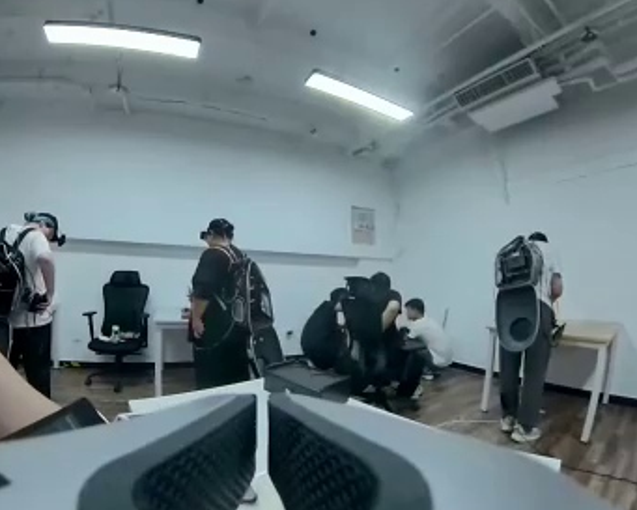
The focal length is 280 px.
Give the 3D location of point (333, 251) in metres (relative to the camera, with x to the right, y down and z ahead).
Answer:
(0.207, -0.051, 3.887)

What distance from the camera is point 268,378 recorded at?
0.836m

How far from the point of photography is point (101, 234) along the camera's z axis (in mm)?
2418

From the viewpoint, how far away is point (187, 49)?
1643 millimetres

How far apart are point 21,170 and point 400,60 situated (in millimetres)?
4226

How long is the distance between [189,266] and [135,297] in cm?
69.6

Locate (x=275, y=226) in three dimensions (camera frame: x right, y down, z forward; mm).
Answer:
(-523, -349, 3458)

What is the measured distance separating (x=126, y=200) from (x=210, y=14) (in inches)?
80.30

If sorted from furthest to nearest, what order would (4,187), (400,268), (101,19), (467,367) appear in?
(400,268) → (467,367) → (4,187) → (101,19)

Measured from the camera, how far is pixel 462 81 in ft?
9.558

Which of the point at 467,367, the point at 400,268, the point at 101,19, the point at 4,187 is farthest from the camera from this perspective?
the point at 400,268

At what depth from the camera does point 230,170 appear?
318.0cm

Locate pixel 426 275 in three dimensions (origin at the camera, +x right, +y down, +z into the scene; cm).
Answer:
(151.9, 28.3, 396.2)

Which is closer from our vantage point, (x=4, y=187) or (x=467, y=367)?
(x=4, y=187)

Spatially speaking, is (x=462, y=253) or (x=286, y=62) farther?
(x=462, y=253)

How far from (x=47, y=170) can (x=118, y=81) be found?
1.295m

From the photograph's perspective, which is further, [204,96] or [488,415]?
[204,96]

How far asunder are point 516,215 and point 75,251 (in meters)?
4.777

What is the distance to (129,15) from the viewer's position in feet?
5.373

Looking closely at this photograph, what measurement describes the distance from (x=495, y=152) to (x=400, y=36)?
173.7 centimetres

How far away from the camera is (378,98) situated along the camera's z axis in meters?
2.419

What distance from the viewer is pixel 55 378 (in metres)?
1.854

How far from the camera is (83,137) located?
2.295m
